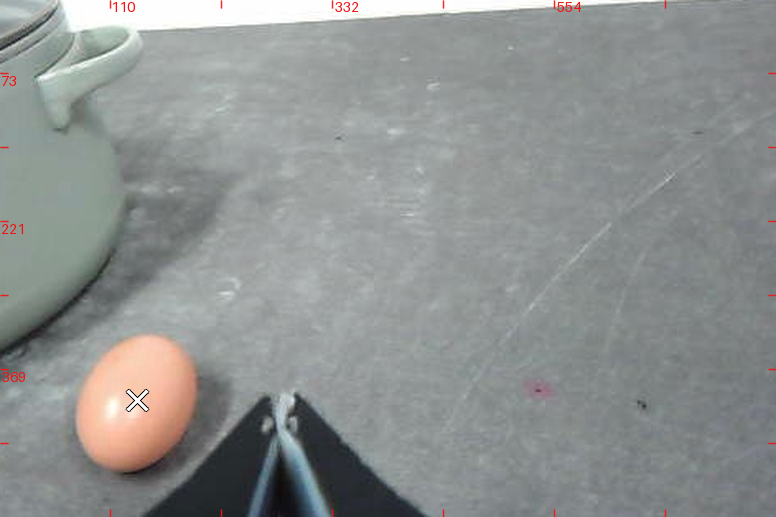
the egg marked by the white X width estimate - 0.04 m
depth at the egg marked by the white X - 0.28 m
